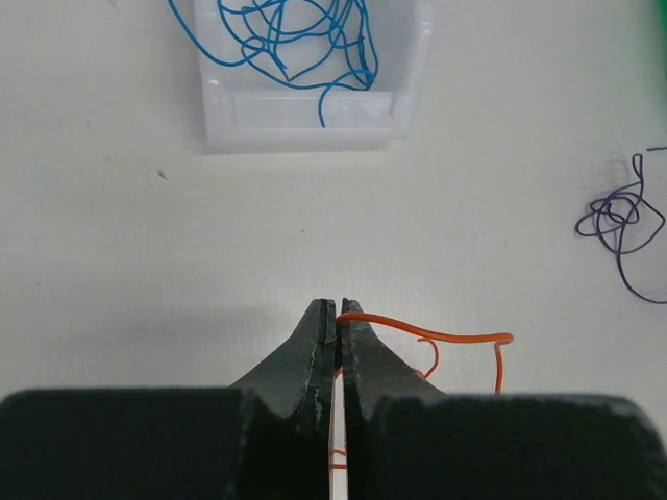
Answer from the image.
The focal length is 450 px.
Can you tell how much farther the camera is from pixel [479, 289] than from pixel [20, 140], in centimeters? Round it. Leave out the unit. 4
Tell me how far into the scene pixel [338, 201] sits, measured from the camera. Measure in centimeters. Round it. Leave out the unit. 29
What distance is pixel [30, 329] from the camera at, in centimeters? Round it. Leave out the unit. 24
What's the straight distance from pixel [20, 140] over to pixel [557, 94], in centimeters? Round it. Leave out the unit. 36
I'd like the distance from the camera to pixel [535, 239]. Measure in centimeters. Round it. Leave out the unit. 32
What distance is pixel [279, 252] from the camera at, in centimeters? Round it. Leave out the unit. 28
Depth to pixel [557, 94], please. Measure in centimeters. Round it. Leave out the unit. 34
